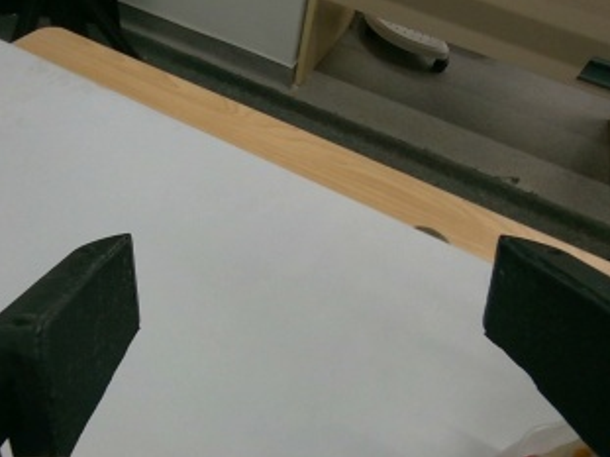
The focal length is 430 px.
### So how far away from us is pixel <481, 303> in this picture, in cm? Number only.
36.5

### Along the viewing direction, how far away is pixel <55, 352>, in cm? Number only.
6.3

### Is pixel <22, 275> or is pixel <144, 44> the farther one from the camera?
pixel <144, 44>

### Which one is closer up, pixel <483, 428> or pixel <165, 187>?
pixel <483, 428>

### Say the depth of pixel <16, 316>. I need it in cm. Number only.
6.1

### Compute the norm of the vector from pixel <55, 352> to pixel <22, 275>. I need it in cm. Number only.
29.7

